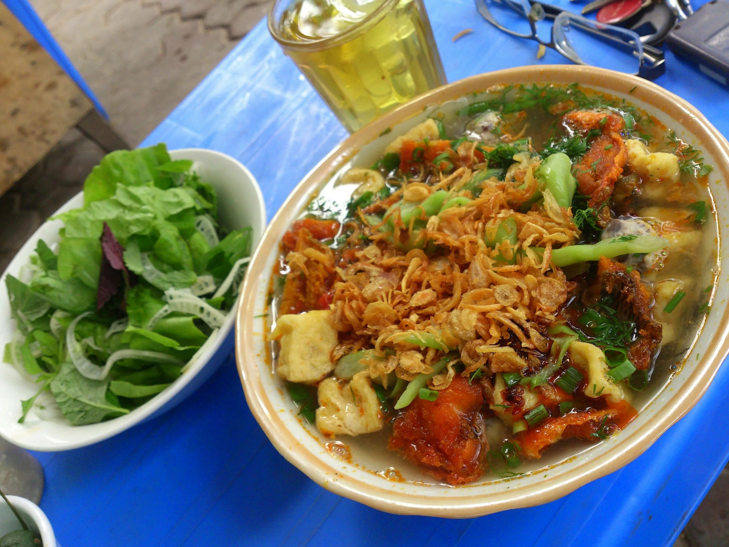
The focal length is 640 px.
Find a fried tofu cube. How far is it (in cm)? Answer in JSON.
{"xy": [305, 346], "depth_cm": 27.0}
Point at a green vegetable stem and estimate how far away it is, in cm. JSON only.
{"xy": [607, 249], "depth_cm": 24.2}
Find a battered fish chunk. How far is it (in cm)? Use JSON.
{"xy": [445, 434], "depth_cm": 24.1}
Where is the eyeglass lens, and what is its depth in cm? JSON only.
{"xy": [597, 44], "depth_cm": 34.6}
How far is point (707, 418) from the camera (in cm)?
25.9
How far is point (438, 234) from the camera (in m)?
0.27
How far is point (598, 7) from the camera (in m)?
0.37
